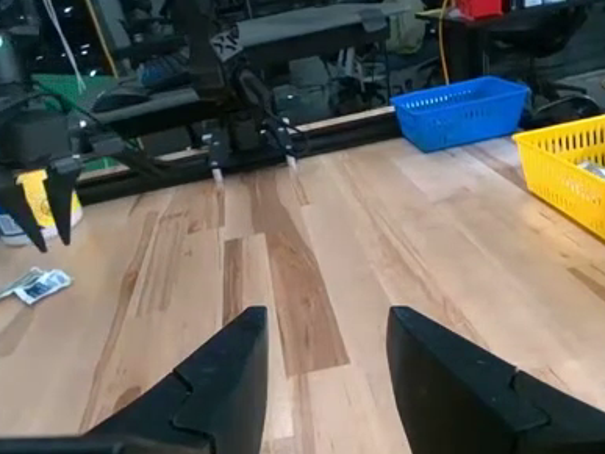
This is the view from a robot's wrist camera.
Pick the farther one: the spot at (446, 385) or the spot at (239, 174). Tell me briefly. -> The spot at (239, 174) is deeper.
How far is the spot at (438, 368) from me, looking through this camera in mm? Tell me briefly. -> Maybe 78 mm.
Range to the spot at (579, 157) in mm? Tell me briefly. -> Approximately 513 mm.
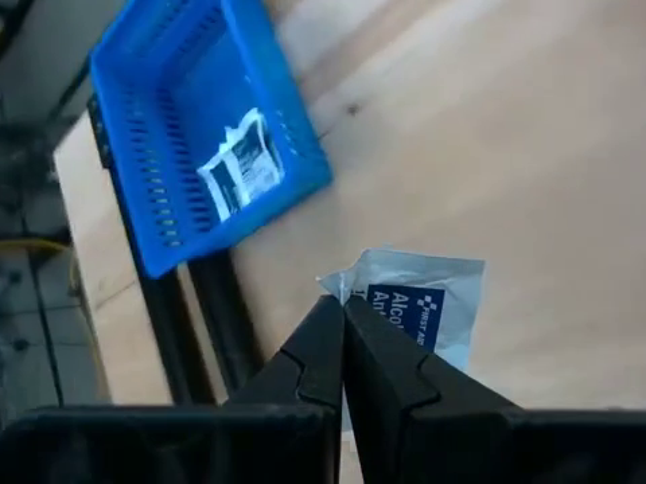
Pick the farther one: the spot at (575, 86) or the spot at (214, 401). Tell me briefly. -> The spot at (214, 401) is deeper.
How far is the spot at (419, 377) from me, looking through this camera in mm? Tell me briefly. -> Maybe 66 mm.
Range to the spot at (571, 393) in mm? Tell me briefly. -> Approximately 173 mm.
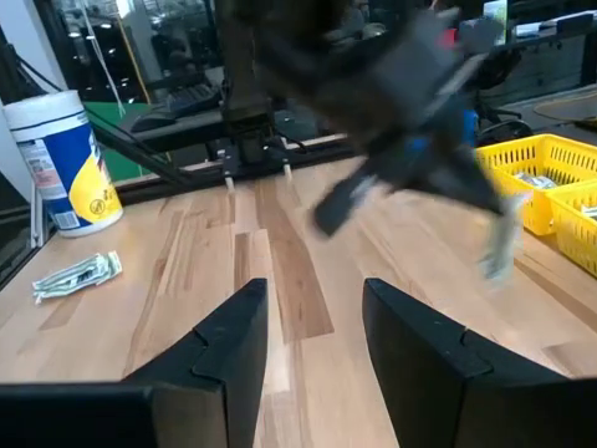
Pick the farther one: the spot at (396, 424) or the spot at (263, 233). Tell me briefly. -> The spot at (263, 233) is deeper.
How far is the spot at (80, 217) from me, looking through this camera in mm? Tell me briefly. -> Maybe 615 mm.
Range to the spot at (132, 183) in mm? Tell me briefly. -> Approximately 786 mm.
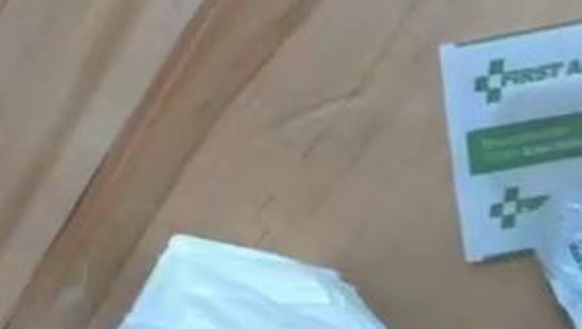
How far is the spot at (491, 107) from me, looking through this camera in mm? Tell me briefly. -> Maybe 83 mm.
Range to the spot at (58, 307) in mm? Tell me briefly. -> Approximately 81 mm.
